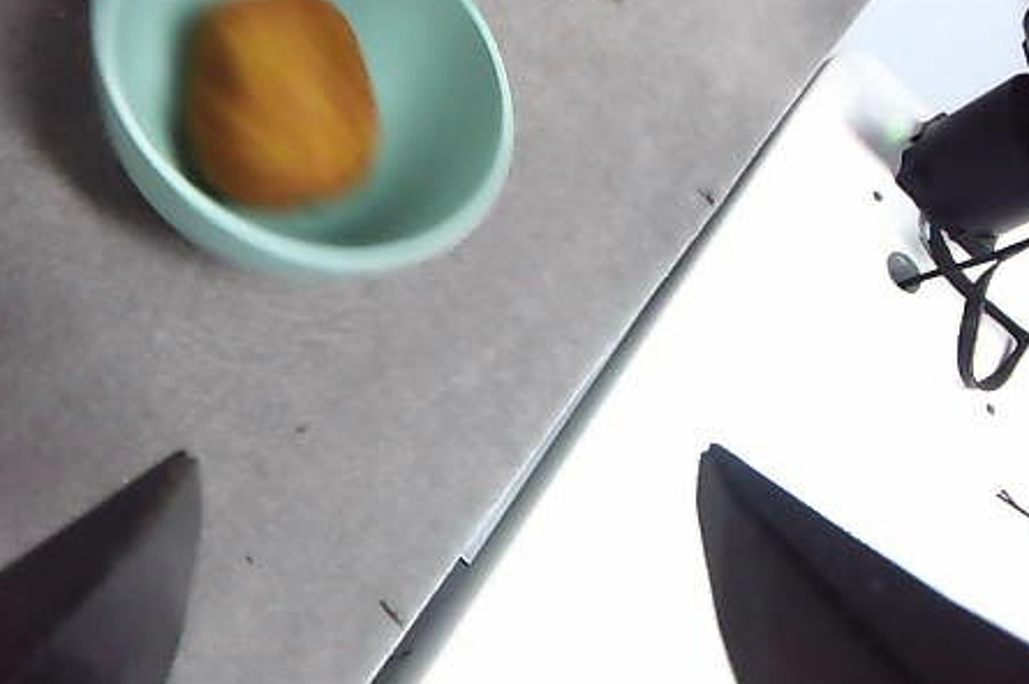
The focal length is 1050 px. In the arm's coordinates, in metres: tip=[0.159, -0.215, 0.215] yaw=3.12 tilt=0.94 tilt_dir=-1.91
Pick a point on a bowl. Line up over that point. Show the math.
Bowl: at (447, 165)
Spot straight below the gripper: (163, 670)
Offset right in the picture ≈ 0.063 m
Offset up in the picture ≈ 0.149 m
Picture right, in the arm's axes = (cos(yaw), sin(yaw)) = (cos(3.12), sin(3.12)) = (-1.000, 0.022)
Picture up, in the arm's axes = (-sin(yaw), cos(yaw)) = (-0.022, -1.000)
Move = offset right × picture right + offset up × picture up = 0.063 × (-1.000, 0.022) + 0.149 × (-0.022, -1.000) = (-0.066, -0.148) m
Target = tip + move = (0.159, -0.215) + (-0.066, -0.148) = (0.093, -0.363) m
Length of the move = √((-0.066)² + (-0.148)²) = 0.162 m
Lined up already (within 0.02 m)? 0.162 ≥ 0.02, so no
